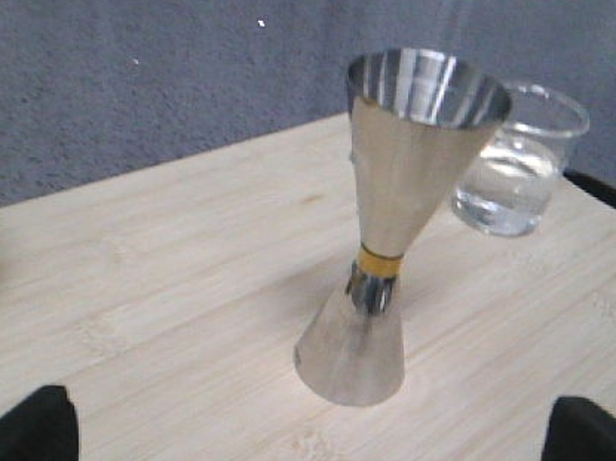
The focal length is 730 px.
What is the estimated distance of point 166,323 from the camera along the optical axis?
268mm

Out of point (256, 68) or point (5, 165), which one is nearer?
point (5, 165)

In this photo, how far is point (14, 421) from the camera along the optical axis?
9.6 cm

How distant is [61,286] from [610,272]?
24.4 cm

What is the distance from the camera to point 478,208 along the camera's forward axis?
0.351 meters

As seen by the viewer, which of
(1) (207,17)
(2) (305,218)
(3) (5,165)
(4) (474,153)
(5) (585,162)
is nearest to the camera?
(4) (474,153)

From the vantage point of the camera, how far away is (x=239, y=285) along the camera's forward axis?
0.294 m

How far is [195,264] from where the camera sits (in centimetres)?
29.9

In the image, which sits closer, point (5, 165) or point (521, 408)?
point (521, 408)

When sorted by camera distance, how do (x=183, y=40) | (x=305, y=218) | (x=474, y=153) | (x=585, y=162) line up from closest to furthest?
(x=474, y=153) < (x=305, y=218) < (x=585, y=162) < (x=183, y=40)

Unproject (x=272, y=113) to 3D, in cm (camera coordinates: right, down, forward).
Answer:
(-2.2, -7.2, 45.2)

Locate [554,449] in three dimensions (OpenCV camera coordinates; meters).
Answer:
(0.036, 0.032, 0.107)

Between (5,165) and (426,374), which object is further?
(5,165)

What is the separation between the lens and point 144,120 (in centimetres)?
41.9

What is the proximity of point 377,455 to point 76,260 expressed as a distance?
138 millimetres

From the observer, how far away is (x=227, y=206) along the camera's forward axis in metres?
0.337

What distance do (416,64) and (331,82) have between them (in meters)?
0.287

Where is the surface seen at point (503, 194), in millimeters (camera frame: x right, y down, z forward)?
(92, -17, 343)

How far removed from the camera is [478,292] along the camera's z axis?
317mm

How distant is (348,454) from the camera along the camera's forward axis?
23.6 cm

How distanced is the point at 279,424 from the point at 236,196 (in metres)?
0.134

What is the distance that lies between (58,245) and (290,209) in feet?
0.344

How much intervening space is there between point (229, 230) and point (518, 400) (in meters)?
0.139
